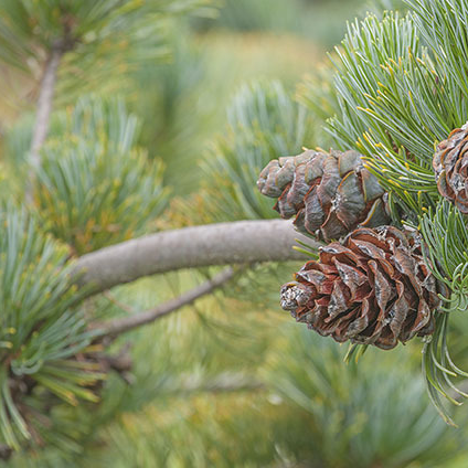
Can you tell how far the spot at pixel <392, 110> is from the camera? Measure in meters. Approximately 0.454 m.
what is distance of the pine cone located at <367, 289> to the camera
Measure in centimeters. Approximately 44.5 cm.
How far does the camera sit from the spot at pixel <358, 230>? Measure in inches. Approximately 17.9 in.
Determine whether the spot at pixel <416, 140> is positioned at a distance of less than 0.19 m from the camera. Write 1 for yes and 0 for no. 0
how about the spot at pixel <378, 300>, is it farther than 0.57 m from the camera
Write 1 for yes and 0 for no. 0
